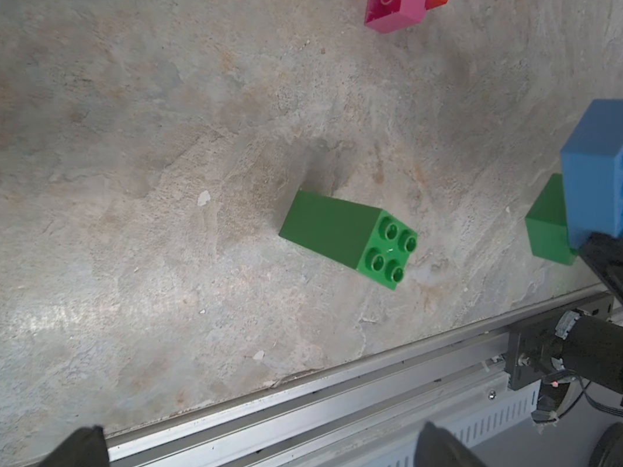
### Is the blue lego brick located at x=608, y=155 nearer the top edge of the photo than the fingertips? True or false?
True

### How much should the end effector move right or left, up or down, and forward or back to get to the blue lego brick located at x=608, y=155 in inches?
right by 5.4, up by 1.6, forward by 3.4

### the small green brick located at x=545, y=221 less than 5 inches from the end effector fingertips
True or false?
False

